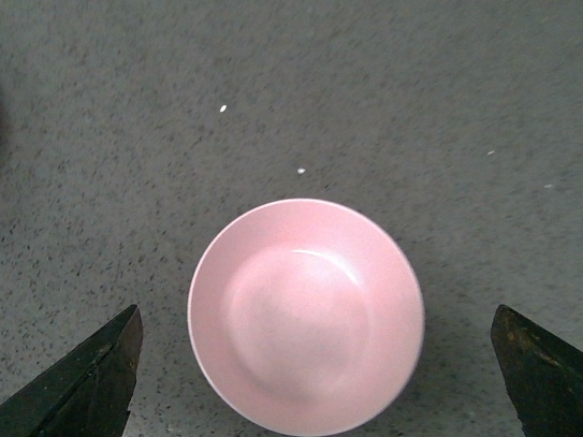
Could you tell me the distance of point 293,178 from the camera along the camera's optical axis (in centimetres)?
29.7

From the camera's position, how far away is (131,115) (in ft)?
1.005

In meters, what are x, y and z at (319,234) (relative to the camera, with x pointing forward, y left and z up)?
(0.259, -0.017, -0.010)

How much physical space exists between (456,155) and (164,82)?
0.222 m

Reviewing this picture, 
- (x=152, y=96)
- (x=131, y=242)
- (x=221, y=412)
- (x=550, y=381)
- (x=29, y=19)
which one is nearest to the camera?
(x=550, y=381)

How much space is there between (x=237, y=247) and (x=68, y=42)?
23.0 cm

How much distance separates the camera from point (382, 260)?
24.6 cm

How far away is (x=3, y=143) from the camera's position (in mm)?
291

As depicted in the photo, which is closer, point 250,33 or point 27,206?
point 27,206

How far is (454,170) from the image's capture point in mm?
307

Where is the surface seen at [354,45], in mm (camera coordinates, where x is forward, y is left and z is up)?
(345, -51, 139)

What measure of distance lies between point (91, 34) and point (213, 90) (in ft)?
0.373

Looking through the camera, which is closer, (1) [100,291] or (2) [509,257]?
(1) [100,291]

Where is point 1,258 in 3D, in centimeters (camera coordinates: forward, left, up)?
(25.9, 18.2, -2.5)

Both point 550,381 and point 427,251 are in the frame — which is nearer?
point 550,381

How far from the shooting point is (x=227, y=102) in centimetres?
31.6

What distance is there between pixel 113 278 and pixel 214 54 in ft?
0.618

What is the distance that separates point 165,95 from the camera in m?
0.316

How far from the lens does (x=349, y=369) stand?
9.72 inches

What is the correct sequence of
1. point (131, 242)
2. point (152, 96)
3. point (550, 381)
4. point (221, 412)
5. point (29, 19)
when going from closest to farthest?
point (550, 381), point (221, 412), point (131, 242), point (152, 96), point (29, 19)

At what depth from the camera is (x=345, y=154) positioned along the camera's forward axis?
30.7 cm

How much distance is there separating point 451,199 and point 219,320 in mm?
176

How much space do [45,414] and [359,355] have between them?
0.681 ft
